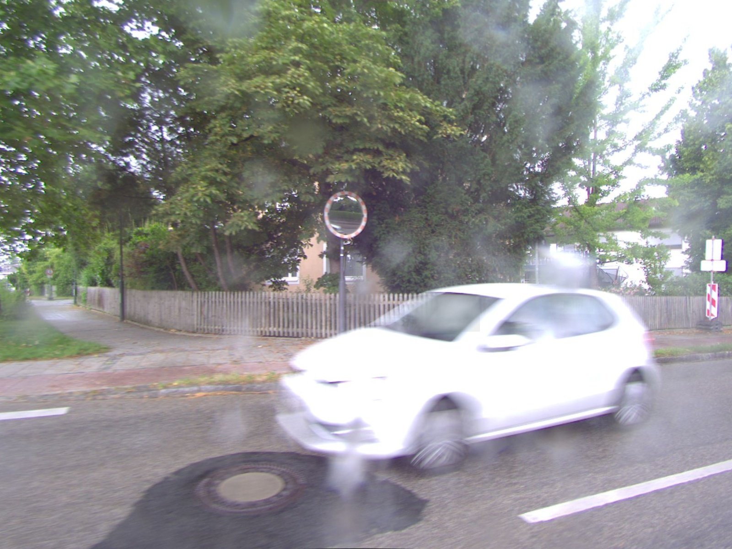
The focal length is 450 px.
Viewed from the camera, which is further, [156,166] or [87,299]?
[87,299]

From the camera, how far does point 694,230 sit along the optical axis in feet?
75.8

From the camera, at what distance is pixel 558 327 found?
4.70 metres

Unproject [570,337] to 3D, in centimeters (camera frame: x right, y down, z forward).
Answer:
(179, 54, 397)

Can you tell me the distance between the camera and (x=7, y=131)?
6.86 m

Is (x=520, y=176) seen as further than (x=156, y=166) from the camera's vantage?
Yes

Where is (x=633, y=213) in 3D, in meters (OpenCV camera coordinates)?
(7.31, -1.59, 12.38)

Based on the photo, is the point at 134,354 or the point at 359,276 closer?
the point at 134,354

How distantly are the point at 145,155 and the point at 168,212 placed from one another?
1.50 m

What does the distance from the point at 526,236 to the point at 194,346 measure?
7.77 m

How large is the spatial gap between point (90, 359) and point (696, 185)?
2486 centimetres

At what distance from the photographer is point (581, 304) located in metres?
4.36

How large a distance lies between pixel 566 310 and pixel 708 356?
6865mm

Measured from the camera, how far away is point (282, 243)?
1144 cm

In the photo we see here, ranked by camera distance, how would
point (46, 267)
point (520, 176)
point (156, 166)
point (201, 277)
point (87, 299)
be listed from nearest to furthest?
1. point (156, 166)
2. point (520, 176)
3. point (201, 277)
4. point (87, 299)
5. point (46, 267)

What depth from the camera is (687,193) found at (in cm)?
2117

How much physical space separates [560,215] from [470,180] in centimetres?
427

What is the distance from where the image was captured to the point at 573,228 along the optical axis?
13.2 m

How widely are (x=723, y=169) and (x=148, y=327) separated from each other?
24384 mm

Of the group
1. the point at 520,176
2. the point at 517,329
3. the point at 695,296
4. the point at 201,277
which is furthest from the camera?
the point at 695,296

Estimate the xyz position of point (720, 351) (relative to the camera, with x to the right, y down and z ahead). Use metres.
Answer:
(7.72, 1.61, 9.87)

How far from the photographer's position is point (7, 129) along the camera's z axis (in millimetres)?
6855

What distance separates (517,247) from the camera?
429 inches
